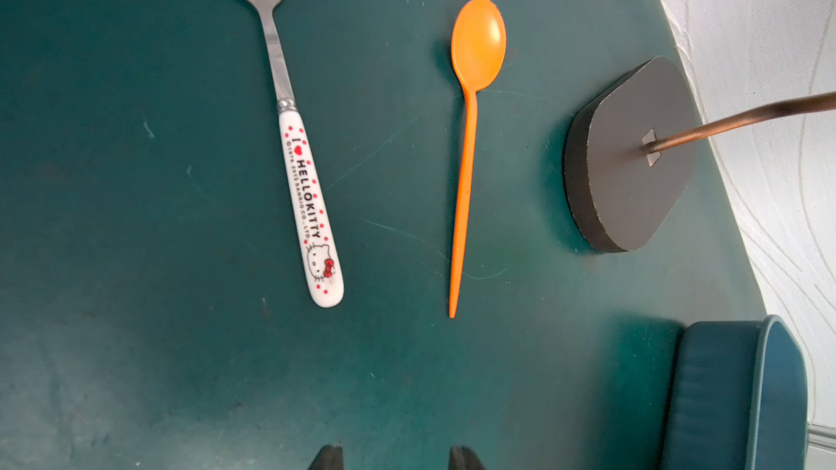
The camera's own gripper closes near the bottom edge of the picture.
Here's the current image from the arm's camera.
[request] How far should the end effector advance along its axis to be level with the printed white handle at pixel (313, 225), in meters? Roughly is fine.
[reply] 0.07 meters
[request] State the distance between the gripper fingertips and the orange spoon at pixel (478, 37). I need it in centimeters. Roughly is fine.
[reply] 21 centimeters
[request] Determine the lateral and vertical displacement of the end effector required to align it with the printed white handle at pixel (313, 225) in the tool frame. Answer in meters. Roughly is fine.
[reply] left by 0.04 meters, up by 0.04 meters
